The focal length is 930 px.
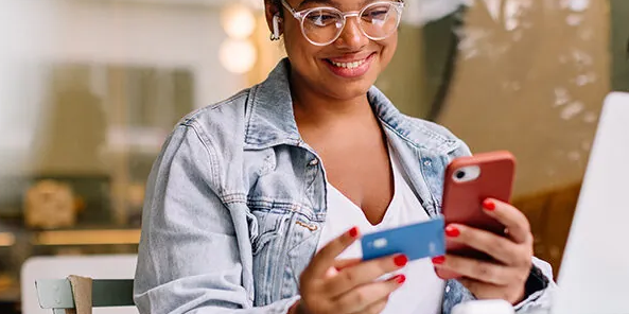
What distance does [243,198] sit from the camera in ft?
4.24

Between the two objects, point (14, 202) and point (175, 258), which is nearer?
point (175, 258)

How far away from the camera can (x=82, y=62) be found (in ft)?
15.7

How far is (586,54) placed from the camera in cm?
326

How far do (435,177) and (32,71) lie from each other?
3647 mm

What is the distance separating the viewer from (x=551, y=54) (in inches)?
128

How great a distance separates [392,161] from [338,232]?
191 millimetres

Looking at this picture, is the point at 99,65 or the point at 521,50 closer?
the point at 521,50

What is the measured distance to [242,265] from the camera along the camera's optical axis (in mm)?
1283

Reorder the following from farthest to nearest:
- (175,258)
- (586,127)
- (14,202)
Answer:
(14,202) > (586,127) > (175,258)

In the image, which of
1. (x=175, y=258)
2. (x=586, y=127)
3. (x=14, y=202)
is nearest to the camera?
(x=175, y=258)

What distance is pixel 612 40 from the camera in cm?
328

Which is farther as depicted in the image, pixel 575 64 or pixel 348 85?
pixel 575 64

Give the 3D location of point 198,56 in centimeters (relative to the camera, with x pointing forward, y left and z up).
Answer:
(487, 61, 53)

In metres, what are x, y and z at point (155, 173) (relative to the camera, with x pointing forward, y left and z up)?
(1.37, 0.24, -0.02)

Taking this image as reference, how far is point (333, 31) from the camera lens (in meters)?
1.34

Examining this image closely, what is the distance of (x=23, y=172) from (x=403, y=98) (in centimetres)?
221

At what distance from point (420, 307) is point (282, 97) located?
390 mm

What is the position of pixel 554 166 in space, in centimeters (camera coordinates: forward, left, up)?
(318, -82, -3)

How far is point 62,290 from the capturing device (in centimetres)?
128

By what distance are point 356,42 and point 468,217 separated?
431mm

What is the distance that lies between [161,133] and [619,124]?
13.4ft

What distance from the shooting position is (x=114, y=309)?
1.99m
